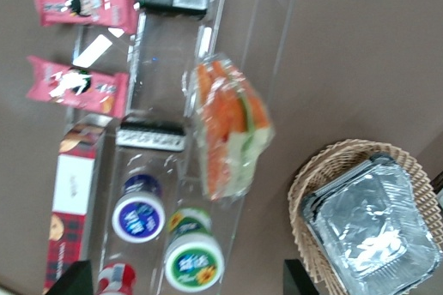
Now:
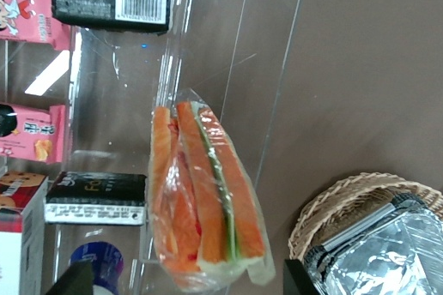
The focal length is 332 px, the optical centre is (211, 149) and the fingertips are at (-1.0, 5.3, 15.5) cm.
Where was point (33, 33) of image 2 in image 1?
[109, 19]
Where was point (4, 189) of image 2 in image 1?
[79, 131]
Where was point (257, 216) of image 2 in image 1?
[262, 111]
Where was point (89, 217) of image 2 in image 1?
[146, 142]
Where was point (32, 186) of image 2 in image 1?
[97, 132]
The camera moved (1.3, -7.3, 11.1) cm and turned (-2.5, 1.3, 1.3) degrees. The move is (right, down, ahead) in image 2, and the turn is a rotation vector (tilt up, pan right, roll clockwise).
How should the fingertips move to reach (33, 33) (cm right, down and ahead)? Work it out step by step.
Same point in image 1: (109, 19)
Lens distortion: small
Without the rotation = (109, 19) rotated by (2.5, -1.3, -1.3) degrees = (96, 3)
Disparity in x = 96 - 33 = 63 px
Pixels from centre = 96 - 211 = -115 px
Depth = (focal length * move right - pixels from centre * move ahead) / disparity = (332 * 1.3 - (-115) * 11.1) / 63 = (431.6 - (-1276.5)) / 63 = 1708.1 / 63 = 27.1 cm
Right of the camera ~ -14.7 cm
Down from the camera ~ -9.7 cm
Offset = (right, down, depth) - fingertips = (-14.7, -9.7, 27.1) - (-1.0, 5.3, 15.5) = (-13.7, -15.0, 11.6) cm
Between the fingers? no
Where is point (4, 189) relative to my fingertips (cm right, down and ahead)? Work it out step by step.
Same point in image 1: (79, 131)
Lens distortion: small
Without the rotation = (79, 131) rotated by (2.5, -1.3, -1.3) degrees = (69, 119)
Disparity in y = 119 - 189 = -70 px
Pixels from centre = 119 - 149 = -30 px
Depth = (focal length * move down - pixels from centre * move ahead) / disparity = (332 * (-7.3) - (-30) * 11.1) / (-70) = (-2423.6 - (-333)) / (-70) = -2090.6 / (-70) = 29.9 cm
Right of the camera ~ -18.8 cm
Down from the camera ~ 3.6 cm
Offset = (right, down, depth) - fingertips = (-18.8, 3.6, 29.9) - (-1.0, 5.3, 15.5) = (-17.8, -1.7, 14.4) cm
Between the fingers? no
